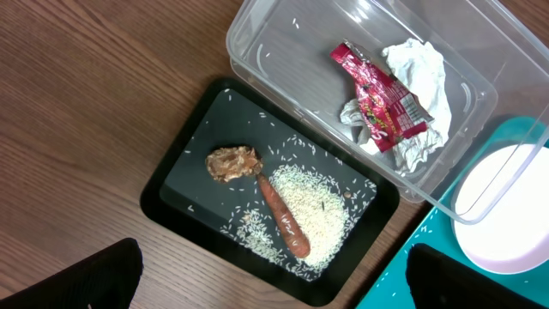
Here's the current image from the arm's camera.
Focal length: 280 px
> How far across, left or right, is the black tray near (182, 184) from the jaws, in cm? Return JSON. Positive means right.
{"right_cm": -11.9}
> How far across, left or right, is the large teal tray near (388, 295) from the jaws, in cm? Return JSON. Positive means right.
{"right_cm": 16.5}
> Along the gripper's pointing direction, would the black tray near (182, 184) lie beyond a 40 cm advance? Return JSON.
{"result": false}
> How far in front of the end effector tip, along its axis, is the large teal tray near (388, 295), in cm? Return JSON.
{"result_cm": 20.5}
